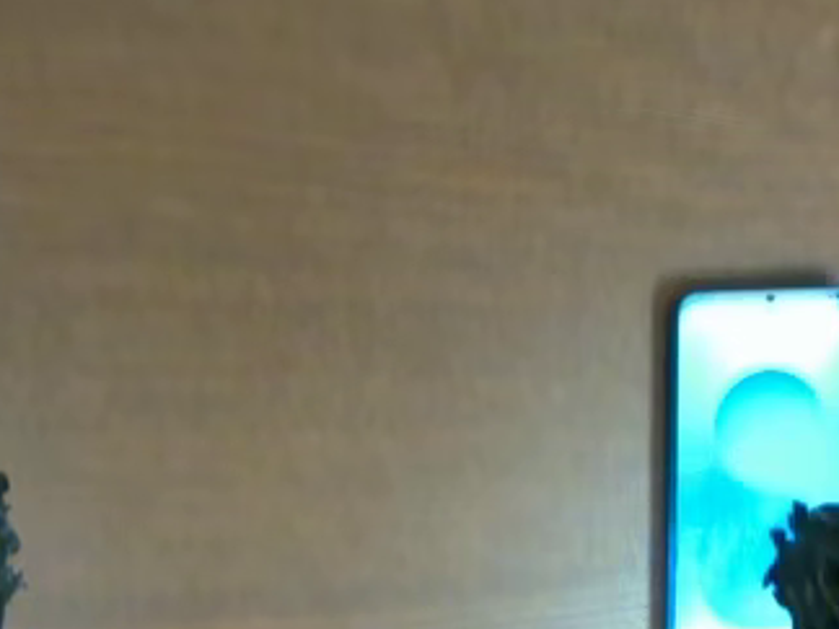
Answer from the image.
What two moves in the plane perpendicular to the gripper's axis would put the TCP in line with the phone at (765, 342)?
13.0 cm right, 9.6 cm down

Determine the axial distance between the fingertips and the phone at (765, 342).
19.2 cm

